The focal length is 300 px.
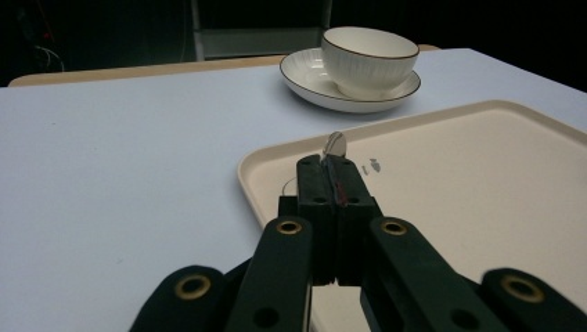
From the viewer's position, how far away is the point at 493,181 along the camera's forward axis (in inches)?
10.79

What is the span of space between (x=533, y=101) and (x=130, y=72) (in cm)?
60.4

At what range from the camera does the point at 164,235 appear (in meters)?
0.206

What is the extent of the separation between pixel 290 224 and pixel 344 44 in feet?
1.203

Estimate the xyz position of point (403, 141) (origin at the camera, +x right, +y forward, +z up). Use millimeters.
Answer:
(115, 315, 26)

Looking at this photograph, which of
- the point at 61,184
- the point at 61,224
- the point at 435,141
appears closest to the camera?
the point at 61,224

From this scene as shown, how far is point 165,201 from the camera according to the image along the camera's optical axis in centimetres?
23.1

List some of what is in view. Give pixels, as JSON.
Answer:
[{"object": "white bowl", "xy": [368, 56]}]

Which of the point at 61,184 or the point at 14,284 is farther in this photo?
the point at 61,184

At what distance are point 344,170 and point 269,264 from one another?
47 millimetres

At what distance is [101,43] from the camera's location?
147.2 centimetres

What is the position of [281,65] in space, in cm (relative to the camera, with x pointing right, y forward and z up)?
(-1.5, 38.6, 12.9)

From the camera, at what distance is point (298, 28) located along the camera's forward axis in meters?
1.800

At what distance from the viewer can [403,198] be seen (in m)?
0.248

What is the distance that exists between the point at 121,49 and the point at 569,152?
1.760 meters

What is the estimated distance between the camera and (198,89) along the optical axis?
1.274 ft

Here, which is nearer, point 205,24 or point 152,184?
point 152,184

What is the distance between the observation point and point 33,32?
1.380 meters
